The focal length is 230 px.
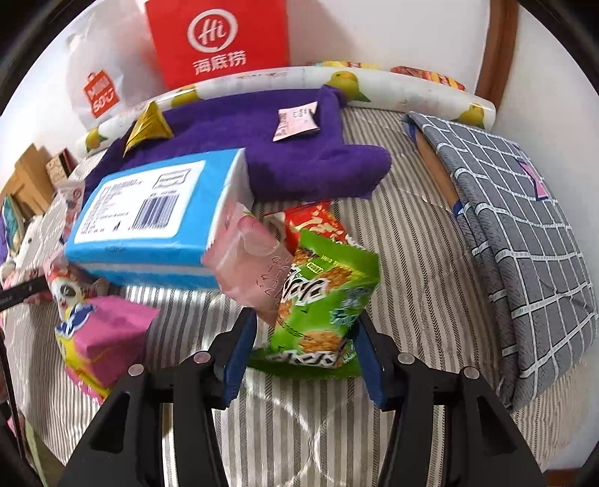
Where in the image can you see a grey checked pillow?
(516, 224)

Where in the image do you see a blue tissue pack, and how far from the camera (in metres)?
(149,221), 0.113 metres

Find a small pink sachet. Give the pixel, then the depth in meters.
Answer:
(297,120), 0.240 meters

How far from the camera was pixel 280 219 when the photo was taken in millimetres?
162

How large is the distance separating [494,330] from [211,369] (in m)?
0.189

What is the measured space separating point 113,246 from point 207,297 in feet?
0.248

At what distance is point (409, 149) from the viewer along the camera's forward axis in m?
0.249

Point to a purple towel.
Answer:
[299,157]

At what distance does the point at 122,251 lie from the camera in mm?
109

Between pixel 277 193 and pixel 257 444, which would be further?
pixel 277 193

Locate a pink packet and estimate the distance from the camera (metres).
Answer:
(248, 258), 0.115 metres

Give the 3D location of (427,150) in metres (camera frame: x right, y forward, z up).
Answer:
(0.140, 0.217, 0.119)

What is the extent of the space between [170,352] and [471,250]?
251 mm

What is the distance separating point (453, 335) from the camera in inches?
5.11

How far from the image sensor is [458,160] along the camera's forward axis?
0.559 feet

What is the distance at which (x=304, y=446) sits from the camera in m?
0.100

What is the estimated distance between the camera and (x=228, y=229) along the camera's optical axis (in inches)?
4.40

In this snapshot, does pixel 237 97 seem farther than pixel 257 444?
Yes

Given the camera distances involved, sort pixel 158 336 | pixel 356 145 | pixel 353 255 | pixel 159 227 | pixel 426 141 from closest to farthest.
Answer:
pixel 353 255 → pixel 159 227 → pixel 158 336 → pixel 356 145 → pixel 426 141

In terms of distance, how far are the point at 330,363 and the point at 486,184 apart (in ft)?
0.673

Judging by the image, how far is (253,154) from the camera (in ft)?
0.757

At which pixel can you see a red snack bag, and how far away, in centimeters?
(314, 221), 15.5 centimeters

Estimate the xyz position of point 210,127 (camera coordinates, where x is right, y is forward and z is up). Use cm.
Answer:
(-13.8, 28.1, 18.8)
